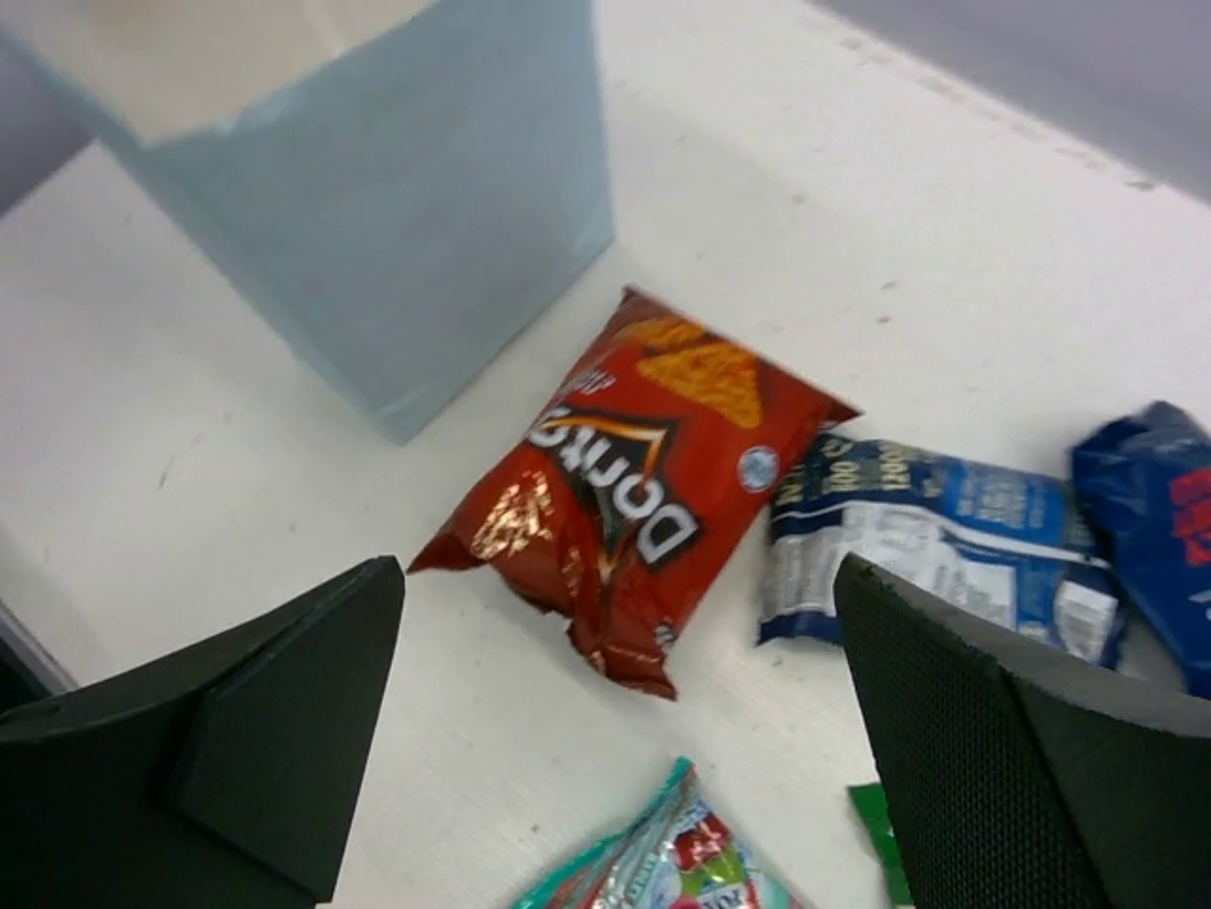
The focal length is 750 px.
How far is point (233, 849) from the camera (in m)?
0.086
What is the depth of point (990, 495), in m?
0.411
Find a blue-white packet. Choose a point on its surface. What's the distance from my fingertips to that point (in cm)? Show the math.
Where the fingertips would meet: pixel (613, 556), depth ≈ 14.9 cm
Blue-white packet: pixel (994, 538), depth ≈ 40.0 cm
Ahead = object depth − fingertip depth = 40.0 − 14.9 = 25.1 cm
Right of the fingertips ≈ 20.3 cm
Down from the fingertips ≈ 2.1 cm
Total distance = √(ahead² + right² + down²) = √(25.1² + 20.3² + 2.1²) = 32.3 cm
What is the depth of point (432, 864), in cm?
40.0
